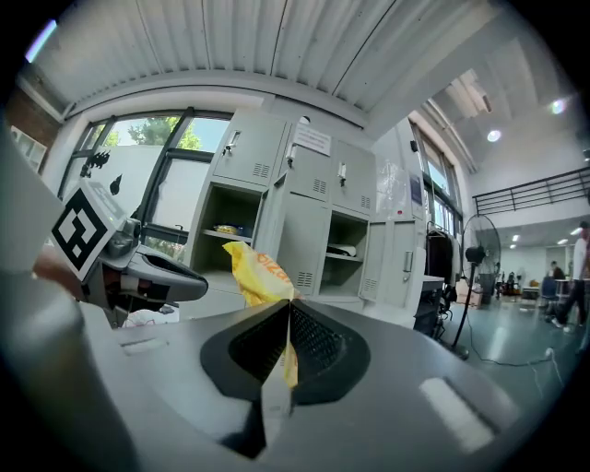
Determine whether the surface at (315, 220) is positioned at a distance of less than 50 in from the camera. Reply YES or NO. YES
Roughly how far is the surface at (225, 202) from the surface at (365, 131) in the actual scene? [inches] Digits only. 68.4
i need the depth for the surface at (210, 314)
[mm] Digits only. 489
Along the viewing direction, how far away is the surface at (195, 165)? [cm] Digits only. 118.7
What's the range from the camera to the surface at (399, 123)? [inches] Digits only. 64.7
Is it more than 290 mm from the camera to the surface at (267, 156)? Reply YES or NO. YES
